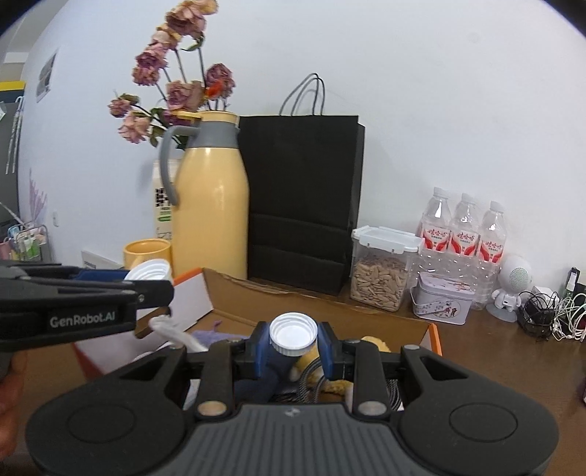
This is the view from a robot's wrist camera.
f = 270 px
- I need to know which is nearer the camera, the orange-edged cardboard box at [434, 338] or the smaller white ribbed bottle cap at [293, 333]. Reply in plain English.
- Measured from the camera, the closer of the orange-edged cardboard box at [434, 338] and the smaller white ribbed bottle cap at [293, 333] is the smaller white ribbed bottle cap.
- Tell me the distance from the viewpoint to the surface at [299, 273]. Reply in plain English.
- The surface at [299, 273] sits 52.5 centimeters from the camera.
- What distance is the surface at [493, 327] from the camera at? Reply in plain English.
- Along the camera's viewing axis, the surface at [493, 327] is 41.1 centimeters out.
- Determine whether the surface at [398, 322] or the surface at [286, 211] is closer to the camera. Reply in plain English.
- Depth-wise, of the surface at [398, 322] and the surface at [286, 211], the nearer is the surface at [398, 322].
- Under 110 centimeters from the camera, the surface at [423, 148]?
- Yes
